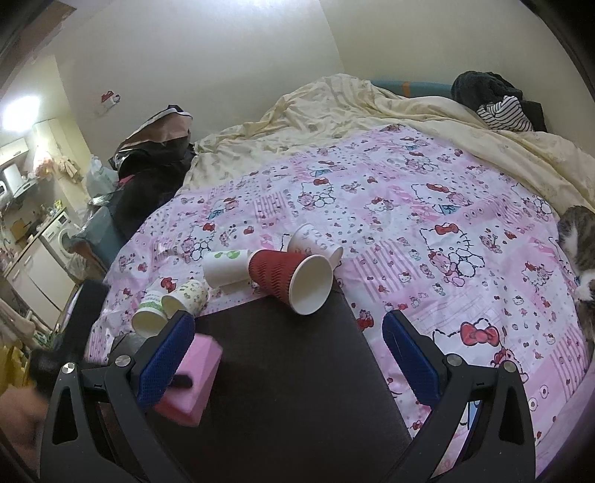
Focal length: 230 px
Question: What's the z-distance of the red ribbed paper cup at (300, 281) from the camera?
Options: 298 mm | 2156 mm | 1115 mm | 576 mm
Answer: 298 mm

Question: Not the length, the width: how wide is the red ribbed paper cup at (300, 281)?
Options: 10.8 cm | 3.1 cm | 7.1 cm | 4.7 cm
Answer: 7.1 cm

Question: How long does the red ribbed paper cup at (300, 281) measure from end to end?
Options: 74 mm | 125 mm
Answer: 125 mm

